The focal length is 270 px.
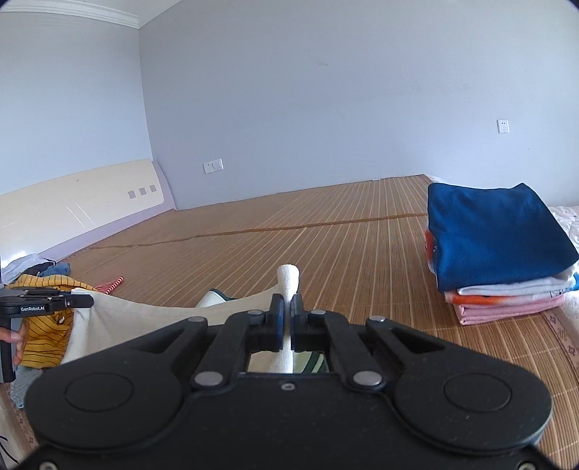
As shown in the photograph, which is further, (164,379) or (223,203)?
(223,203)

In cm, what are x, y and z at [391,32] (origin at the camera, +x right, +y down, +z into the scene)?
(65.9, -130.0, 124.7)

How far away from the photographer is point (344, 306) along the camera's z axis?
1.239ft

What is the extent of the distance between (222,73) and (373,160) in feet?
4.187

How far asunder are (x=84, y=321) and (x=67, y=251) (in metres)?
1.497

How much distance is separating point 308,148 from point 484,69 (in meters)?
1.355

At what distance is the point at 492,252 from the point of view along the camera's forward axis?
0.257 meters

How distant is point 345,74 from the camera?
1.454 meters

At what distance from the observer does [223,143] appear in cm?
189.7

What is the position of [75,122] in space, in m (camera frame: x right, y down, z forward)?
(-1.554, -0.840, 1.378)

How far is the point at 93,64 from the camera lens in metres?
1.430

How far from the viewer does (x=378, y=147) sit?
1.550m

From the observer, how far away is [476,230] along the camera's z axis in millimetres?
288

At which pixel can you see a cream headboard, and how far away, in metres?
(80, 203), 1.389 metres

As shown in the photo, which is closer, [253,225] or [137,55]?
[253,225]

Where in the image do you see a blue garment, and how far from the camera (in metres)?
(496, 235), 0.270 metres

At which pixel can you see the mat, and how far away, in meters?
(326, 235), 0.724 meters

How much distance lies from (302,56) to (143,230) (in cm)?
152.9

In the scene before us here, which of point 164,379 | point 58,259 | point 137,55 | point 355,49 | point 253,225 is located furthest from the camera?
point 137,55

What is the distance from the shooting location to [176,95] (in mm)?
1892
